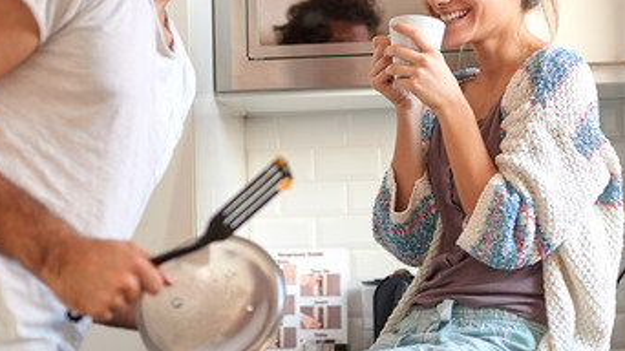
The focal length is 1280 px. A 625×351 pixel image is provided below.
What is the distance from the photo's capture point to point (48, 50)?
1416 mm

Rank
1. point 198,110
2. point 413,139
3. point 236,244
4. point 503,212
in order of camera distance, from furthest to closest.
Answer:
1. point 198,110
2. point 413,139
3. point 503,212
4. point 236,244

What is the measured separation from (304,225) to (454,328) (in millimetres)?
1140

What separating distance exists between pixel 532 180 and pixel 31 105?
802 mm

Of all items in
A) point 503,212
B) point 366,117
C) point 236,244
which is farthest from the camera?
point 366,117

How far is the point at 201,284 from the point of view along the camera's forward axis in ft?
4.30

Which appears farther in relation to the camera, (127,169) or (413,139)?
(413,139)

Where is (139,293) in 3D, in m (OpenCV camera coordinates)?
(-0.17, 0.12, 1.27)

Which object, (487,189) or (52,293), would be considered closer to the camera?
(52,293)

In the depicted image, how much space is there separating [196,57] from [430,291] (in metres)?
0.86

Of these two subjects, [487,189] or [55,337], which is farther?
[487,189]

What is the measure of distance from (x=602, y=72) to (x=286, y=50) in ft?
2.19

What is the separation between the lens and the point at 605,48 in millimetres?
2672

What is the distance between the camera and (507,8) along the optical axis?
2.23 m

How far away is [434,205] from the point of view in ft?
7.29

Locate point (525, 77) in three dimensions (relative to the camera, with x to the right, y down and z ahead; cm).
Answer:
(34, -16, 204)

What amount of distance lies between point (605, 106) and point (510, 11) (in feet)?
2.92

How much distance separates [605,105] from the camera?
120 inches

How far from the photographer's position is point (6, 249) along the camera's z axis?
1.33m

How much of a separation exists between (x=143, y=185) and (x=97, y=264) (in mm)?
255

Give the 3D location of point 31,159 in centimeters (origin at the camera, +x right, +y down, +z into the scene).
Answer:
(-31, -2, 141)

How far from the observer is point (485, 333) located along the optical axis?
199cm

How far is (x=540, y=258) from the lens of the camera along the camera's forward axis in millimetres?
1955
